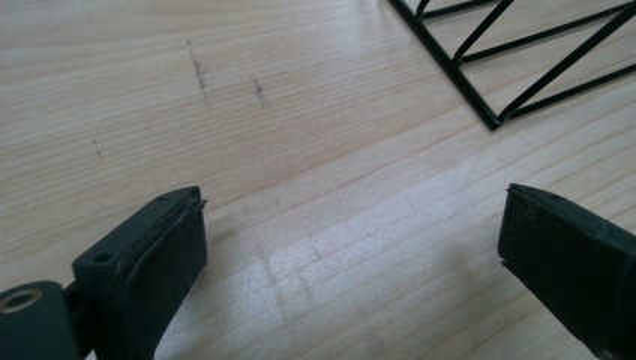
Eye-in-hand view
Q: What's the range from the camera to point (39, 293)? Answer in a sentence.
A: I'd estimate 5.2cm.
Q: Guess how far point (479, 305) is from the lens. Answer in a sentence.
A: The camera is 10.2cm from point (479, 305).
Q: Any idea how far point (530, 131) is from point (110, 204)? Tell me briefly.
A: Just about 16.2cm.
